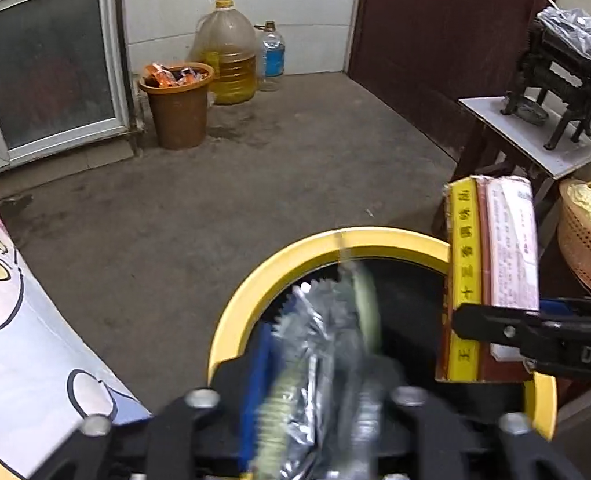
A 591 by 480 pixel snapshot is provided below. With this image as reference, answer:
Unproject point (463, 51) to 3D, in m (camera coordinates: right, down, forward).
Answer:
(0.646, -0.731, 1.131)

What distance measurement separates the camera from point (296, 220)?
1033 mm

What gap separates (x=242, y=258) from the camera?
0.918m

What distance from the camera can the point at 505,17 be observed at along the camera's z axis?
895mm

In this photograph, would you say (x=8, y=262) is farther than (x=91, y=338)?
No

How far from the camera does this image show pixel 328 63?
1.853 m

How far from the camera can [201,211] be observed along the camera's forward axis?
3.380ft

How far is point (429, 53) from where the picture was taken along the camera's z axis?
1297 millimetres

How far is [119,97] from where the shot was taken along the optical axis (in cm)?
100.8

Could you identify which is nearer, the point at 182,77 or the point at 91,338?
the point at 91,338

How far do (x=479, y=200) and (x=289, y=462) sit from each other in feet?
0.582

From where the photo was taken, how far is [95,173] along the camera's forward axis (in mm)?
1121

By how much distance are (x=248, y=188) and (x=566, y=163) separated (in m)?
0.905

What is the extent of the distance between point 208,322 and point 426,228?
2.299ft

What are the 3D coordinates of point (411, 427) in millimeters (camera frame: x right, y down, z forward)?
(27, 43, 71)

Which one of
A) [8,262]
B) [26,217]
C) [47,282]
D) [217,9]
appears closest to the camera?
[8,262]

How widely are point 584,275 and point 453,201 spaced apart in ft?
2.167
